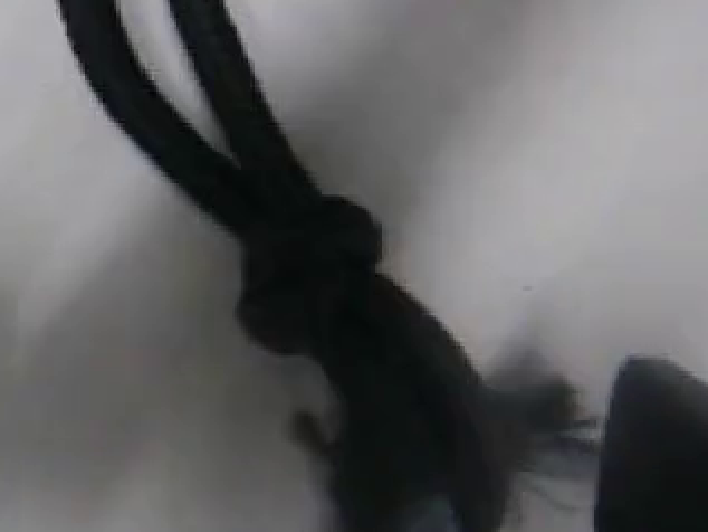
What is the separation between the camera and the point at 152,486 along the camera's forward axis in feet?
0.52

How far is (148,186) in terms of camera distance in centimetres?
15.2

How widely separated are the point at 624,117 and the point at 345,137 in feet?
0.14

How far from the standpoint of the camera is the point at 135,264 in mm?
153

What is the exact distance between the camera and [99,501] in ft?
0.51

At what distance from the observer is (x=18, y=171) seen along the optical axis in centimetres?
15.0

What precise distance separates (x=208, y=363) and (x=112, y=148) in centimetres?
3.3

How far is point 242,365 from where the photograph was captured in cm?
15.7

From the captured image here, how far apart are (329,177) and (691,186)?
54mm

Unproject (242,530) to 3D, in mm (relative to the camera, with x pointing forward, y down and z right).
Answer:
(160, 38, -16)

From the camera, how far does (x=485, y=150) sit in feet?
0.52

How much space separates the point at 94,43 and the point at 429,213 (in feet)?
0.17

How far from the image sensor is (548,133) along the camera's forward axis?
160 millimetres

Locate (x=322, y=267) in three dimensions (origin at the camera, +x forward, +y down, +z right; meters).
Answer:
(0.151, 0.000, -0.004)

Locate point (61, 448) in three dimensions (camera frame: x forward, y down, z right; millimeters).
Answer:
(154, 25, -41)

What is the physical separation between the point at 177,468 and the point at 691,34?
0.318 feet

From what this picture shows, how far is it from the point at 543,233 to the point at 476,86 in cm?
2.4

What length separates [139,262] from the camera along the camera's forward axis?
6.04 inches
